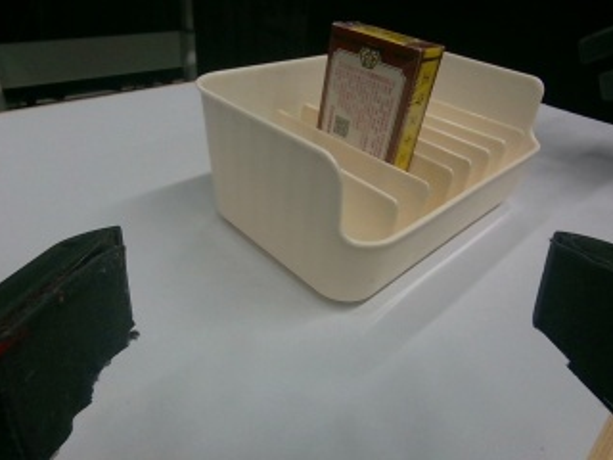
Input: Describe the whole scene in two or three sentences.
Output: A cream plastic organizer with several upright dividers sits on a white surface, holding a small dark red and yellow box. Two dark gripper fingers with ragged edges come in from the left and right. The background is mostly dark.
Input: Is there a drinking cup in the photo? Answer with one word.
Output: No
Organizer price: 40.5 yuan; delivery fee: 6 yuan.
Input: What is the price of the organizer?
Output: The organizer costs 40.5 yuan.
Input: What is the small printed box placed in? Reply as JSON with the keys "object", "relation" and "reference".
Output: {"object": "small printed box", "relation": "in", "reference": "cream divided organizer"}
Input: Of the tray wall at column 290, row 181 and the box at column 376, row 91, which lies nearer to the camera?
Output: The tray wall
